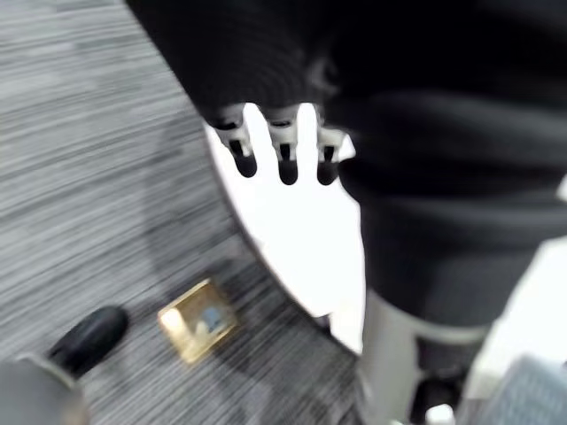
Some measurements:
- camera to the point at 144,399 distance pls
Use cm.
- ~50.5 centimeters
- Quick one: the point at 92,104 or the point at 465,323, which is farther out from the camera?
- the point at 92,104
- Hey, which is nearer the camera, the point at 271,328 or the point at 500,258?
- the point at 500,258
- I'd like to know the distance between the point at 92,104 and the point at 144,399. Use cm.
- ~60.6 centimeters
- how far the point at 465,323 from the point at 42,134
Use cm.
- ~73.6 centimeters
